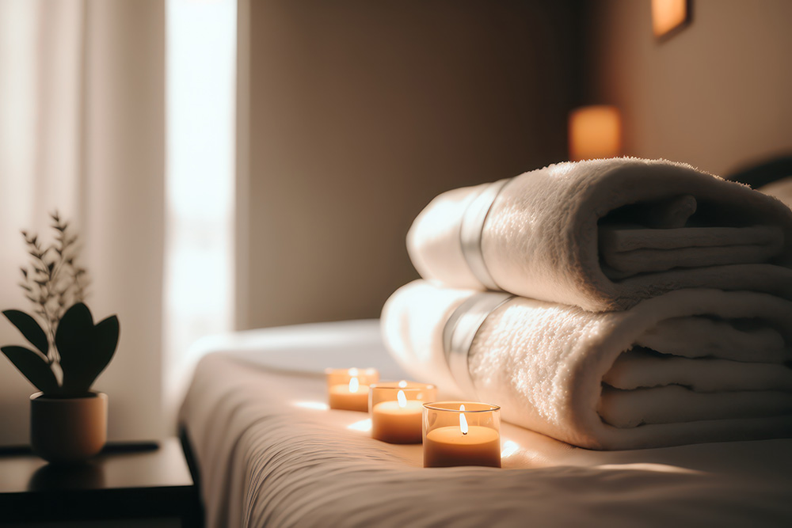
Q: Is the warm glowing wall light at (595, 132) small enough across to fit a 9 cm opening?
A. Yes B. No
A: B
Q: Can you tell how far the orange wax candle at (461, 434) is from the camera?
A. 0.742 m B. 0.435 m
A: A
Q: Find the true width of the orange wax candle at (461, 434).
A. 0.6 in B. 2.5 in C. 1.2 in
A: B
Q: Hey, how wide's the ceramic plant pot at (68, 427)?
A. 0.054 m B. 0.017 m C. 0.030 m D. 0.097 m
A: D
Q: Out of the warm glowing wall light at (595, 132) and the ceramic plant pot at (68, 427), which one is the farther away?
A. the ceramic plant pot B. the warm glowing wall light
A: B
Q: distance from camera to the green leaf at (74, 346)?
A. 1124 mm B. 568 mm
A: A
